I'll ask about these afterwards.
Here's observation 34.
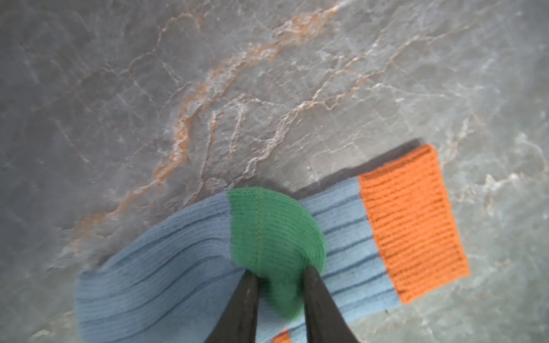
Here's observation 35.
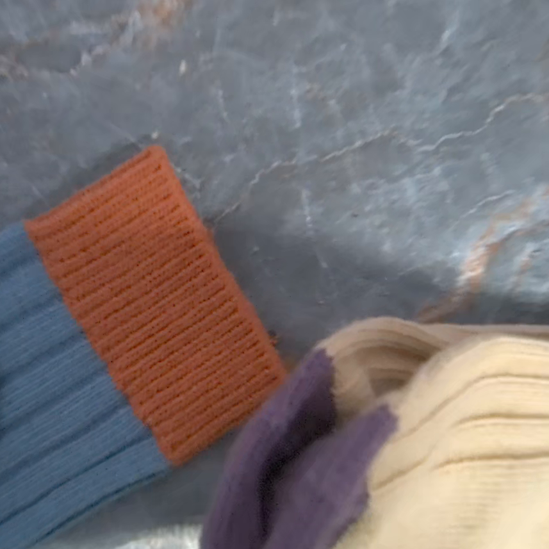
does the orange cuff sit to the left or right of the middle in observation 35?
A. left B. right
A.
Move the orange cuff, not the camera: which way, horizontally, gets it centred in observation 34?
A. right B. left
B.
